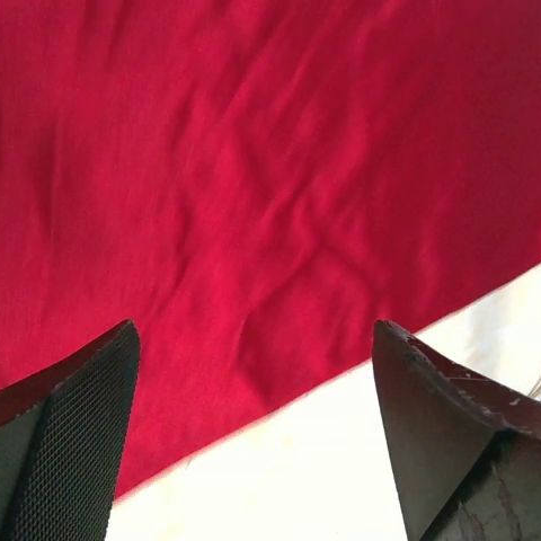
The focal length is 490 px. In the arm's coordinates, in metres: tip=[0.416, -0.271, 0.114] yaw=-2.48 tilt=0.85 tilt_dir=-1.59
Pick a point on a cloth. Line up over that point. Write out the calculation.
Cloth: at (253, 174)
Spot straight below the gripper: (138, 273)
Gap right in the image: about 0.061 m
Gap up in the image: about 0.043 m
Image right, in the arm's axes = (cos(yaw), sin(yaw)) = (cos(-2.48), sin(-2.48)) = (-0.789, -0.614)
Image up, in the arm's axes = (-sin(yaw), cos(yaw)) = (0.614, -0.789)
Move = gap right * image right + gap up * image up = 0.061 * (-0.789, -0.614) + 0.043 * (0.614, -0.789) = (-0.022, -0.071) m
Target = tip + move = (0.416, -0.271) + (-0.022, -0.071) = (0.394, -0.342) m
Length of the move = sqrt((-0.022)^2 + (-0.071)^2) = 0.074 m
Lined up to begin with (within 0.02 m)? 0.074 >= 0.02, so no
